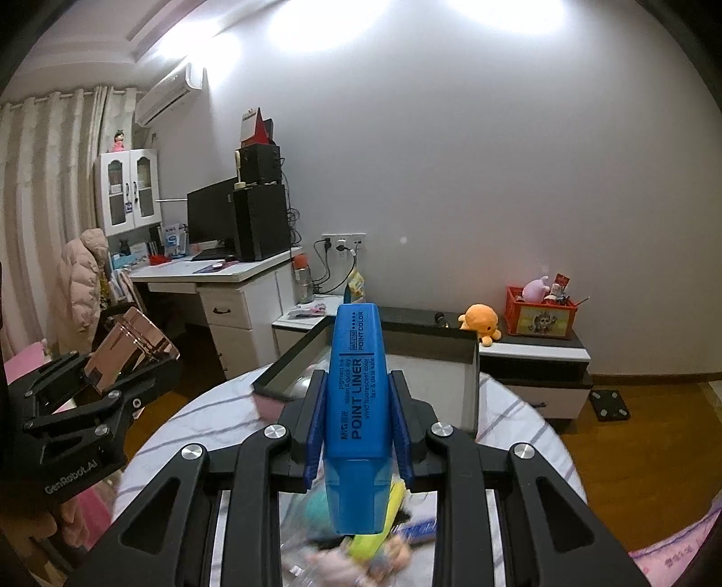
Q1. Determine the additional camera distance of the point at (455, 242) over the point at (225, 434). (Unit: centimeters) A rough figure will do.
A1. 92

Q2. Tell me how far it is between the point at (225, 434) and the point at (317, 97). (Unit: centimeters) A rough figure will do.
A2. 154

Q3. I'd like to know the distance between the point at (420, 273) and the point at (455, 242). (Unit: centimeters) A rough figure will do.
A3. 23

